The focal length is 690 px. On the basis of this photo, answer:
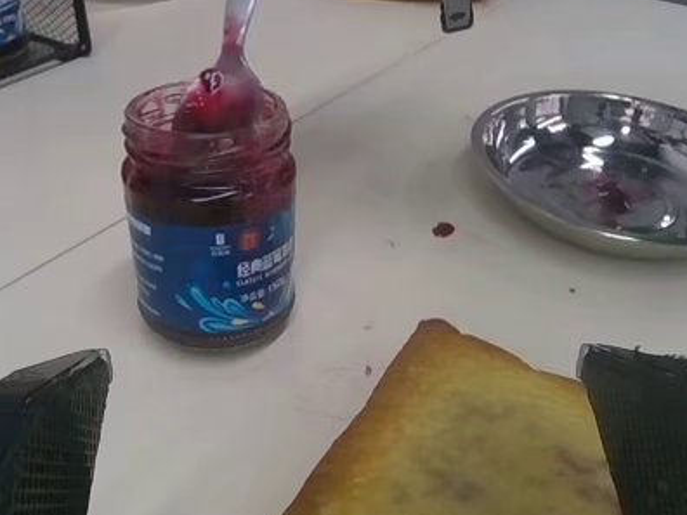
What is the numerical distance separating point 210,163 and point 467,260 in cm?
13.5

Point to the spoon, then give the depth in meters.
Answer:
[226, 54], 0.227 meters

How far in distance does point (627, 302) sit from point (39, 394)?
0.252 meters

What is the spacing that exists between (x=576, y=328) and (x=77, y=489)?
21.9 cm

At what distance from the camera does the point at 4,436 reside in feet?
0.212

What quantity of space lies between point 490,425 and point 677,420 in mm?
123

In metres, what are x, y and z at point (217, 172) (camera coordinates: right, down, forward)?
(-0.037, -0.024, 0.200)

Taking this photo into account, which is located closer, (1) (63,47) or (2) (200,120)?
(2) (200,120)

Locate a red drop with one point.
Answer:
[444,229]

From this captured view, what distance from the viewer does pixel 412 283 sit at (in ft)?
0.920

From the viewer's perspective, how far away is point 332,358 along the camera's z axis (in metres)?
0.242

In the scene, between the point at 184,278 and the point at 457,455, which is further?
the point at 184,278

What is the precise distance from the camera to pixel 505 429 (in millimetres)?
198

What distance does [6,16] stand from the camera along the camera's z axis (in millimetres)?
413

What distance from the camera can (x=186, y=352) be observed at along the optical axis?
0.783 feet

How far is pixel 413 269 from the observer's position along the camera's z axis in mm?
288

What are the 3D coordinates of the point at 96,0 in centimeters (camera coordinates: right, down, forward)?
(-18.6, -19.3, 51.9)

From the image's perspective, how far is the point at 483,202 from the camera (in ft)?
1.095

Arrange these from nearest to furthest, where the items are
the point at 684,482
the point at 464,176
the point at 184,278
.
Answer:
the point at 684,482 → the point at 184,278 → the point at 464,176
